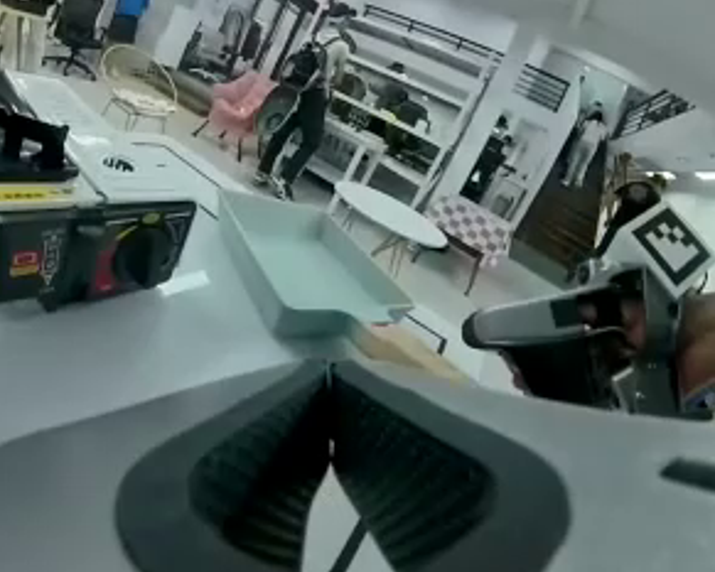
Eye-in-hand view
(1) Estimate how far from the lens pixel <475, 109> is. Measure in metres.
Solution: Pixel <475, 109> sits about 3.521 metres away.
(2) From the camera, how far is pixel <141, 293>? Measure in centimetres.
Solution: Estimated at 25.3 centimetres.
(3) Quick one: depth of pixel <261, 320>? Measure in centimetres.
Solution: The depth is 30.6 centimetres.
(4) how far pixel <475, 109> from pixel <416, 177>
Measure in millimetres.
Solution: Roughly 1029 millimetres in a straight line.
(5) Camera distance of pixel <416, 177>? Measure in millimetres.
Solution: Roughly 3521 millimetres.
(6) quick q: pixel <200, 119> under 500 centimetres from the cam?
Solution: Yes
